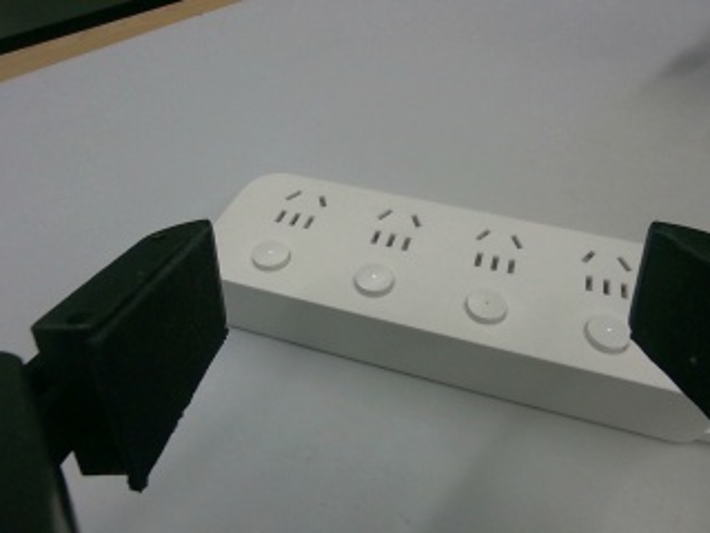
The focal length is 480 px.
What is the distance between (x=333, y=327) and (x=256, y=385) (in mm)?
39

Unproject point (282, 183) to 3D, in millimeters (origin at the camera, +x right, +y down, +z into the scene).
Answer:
(-33, -38, 225)

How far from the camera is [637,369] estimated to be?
0.493 feet

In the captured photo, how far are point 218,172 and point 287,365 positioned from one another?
0.467 ft

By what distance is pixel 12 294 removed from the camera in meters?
0.230

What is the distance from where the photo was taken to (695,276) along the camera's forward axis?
0.252 feet

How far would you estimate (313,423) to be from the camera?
0.177 metres

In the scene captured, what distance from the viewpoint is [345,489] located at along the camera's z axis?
0.527 ft

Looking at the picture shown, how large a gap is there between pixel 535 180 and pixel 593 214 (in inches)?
1.49

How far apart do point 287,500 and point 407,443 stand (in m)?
0.044

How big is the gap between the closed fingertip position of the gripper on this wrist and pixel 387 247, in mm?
84

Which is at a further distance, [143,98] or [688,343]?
[143,98]

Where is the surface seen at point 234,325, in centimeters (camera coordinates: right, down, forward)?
(-5.0, 2.5, 20.6)

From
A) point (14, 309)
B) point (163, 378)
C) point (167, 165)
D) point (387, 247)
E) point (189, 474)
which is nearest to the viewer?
point (163, 378)

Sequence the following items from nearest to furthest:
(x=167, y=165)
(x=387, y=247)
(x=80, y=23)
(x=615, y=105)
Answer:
(x=387, y=247)
(x=167, y=165)
(x=615, y=105)
(x=80, y=23)

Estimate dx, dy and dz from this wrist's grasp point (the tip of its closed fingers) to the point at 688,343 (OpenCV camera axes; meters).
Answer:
(0.040, 0.011, -0.031)

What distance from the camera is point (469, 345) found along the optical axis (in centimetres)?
16.3

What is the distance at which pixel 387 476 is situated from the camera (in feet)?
0.533

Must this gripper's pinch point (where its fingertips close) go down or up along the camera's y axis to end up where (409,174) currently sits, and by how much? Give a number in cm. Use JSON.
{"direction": "up", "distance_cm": 5.5}

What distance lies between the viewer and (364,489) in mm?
160

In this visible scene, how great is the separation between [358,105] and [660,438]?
26.6 cm

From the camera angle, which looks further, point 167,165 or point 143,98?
point 143,98

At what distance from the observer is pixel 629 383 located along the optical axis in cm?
15.0

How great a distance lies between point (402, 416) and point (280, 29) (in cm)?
37.9

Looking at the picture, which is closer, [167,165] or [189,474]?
[189,474]

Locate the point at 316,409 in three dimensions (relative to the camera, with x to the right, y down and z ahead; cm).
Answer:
(-1.4, 5.3, 18.1)

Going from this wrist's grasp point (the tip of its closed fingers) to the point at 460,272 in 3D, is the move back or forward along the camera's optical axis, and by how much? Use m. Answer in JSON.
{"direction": "forward", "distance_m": 0.072}
